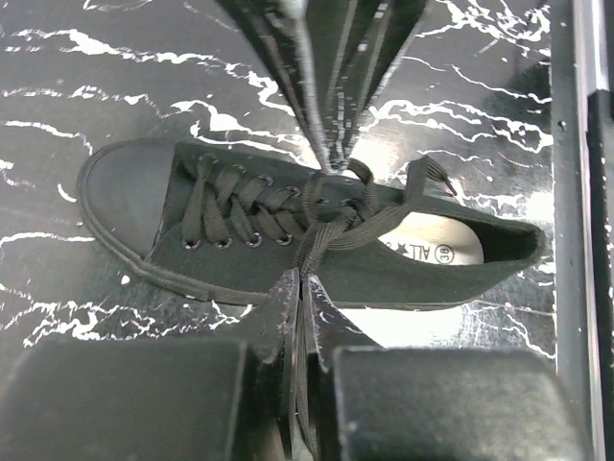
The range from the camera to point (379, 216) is 17.4 centimeters.
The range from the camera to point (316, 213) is 17.9 centimeters.
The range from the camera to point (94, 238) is 22.9 centimeters.
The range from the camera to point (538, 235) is 18.8 centimeters.
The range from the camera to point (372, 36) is 13.4 centimeters.
